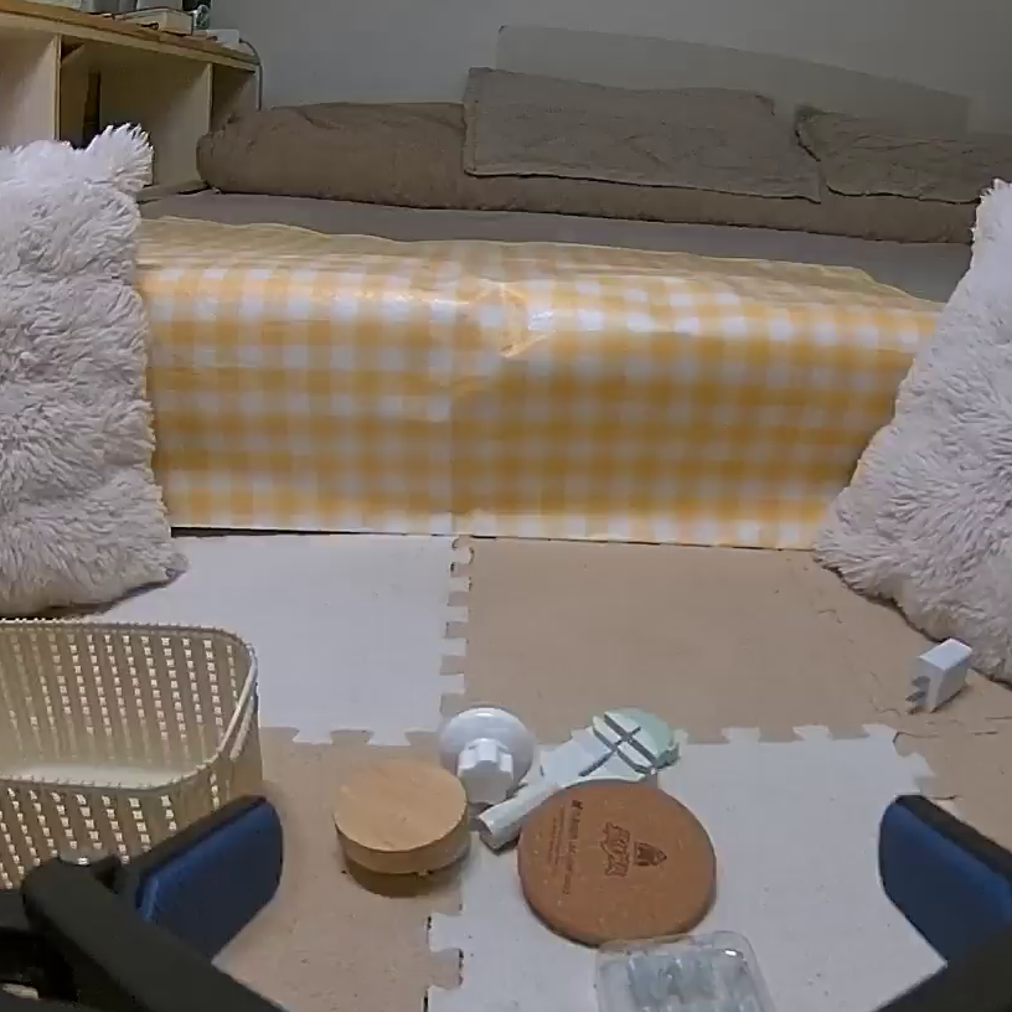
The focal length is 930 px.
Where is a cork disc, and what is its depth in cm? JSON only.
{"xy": [613, 858], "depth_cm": 44.5}
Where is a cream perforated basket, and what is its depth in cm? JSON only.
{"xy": [47, 741], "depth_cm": 47.9}
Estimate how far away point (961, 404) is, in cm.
67.4
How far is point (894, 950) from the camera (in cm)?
41.9
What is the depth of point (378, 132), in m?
1.727
